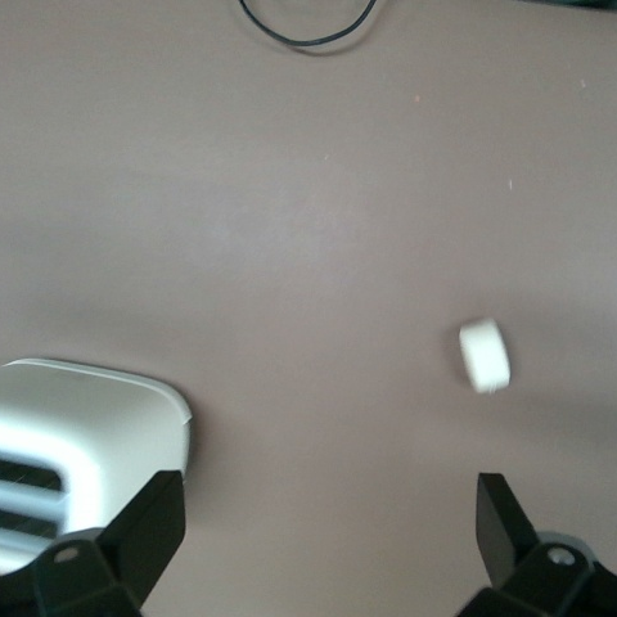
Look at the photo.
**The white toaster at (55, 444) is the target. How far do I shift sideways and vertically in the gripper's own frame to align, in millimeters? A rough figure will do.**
left: 229, then down: 59

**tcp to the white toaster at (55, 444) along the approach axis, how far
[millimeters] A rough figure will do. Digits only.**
217

